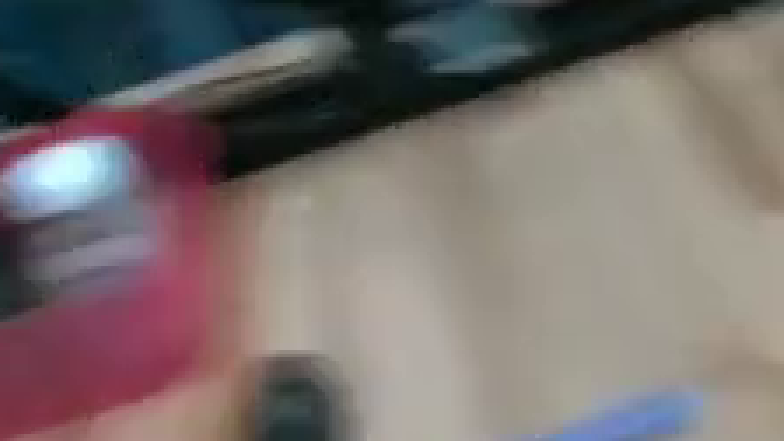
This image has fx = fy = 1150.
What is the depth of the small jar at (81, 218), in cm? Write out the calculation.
Real size ≈ 6.7 cm
Edges: (53, 143), (107, 284)
Size in pixels = √((107 − 53)² + (284 − 143)²) = 151 px
Distance from the camera = focal length × real size ÷ size in pixels = 1150 × 6.7 ÷ 151 = 51.0 cm
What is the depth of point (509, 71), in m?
0.685
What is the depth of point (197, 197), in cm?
62.4
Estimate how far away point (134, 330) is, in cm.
51.7
